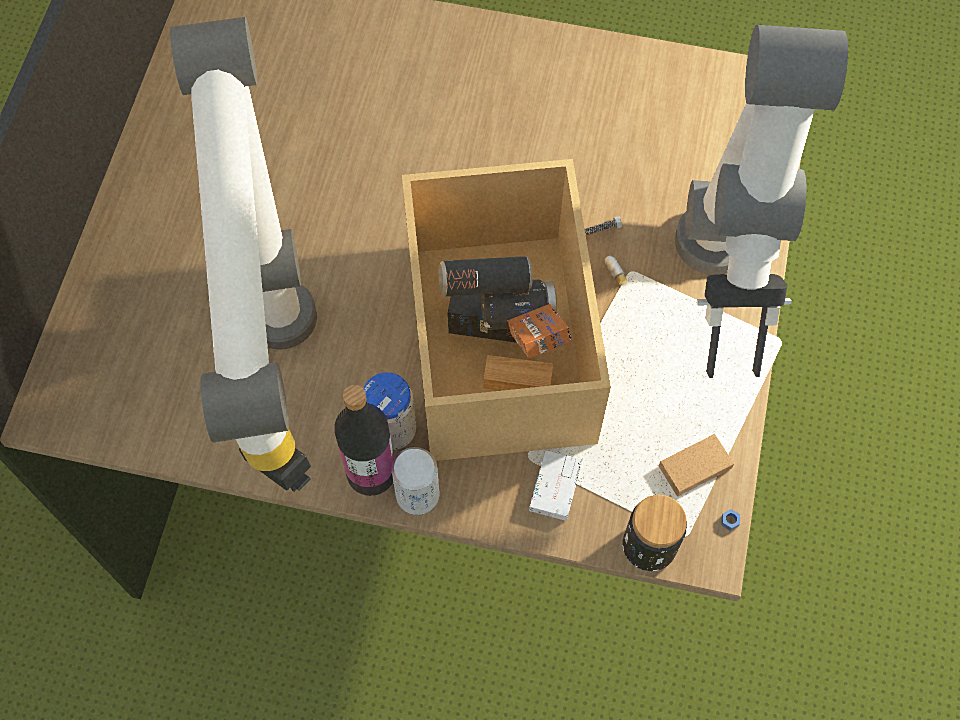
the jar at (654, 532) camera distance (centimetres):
183
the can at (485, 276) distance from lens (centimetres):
192
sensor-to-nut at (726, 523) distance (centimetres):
196
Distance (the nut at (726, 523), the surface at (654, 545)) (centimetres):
18
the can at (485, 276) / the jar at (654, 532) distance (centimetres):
44
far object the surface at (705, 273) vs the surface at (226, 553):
surface at (226, 553)
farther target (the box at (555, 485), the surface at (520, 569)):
surface at (520, 569)
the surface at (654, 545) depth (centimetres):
183
